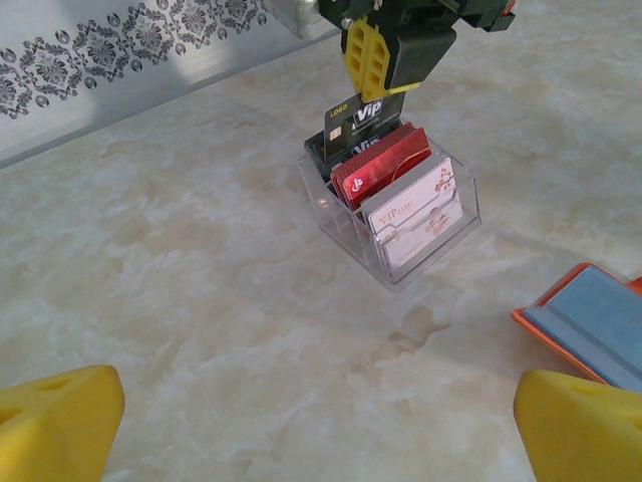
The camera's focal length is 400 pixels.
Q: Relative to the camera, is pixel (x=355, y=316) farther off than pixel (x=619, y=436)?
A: yep
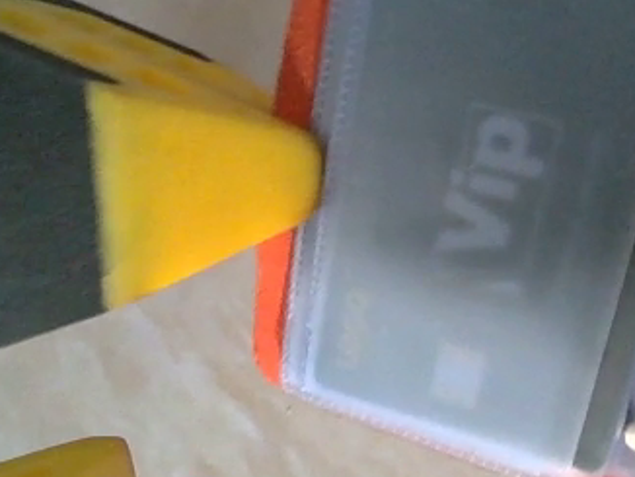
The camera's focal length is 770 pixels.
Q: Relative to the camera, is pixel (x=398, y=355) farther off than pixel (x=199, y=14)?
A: nope
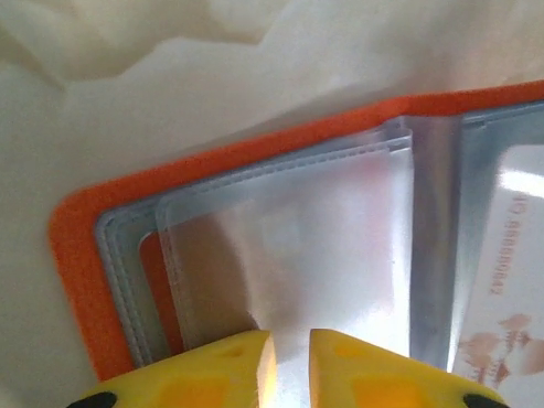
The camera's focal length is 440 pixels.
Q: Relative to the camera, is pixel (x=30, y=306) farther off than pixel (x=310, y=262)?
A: nope
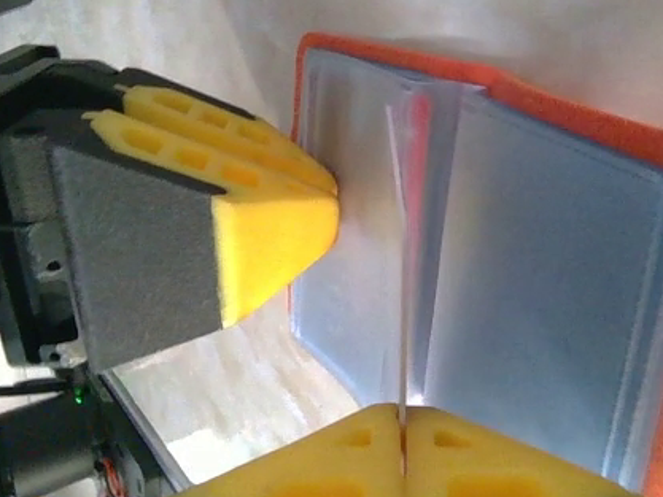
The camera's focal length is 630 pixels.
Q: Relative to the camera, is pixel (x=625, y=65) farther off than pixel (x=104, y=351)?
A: nope
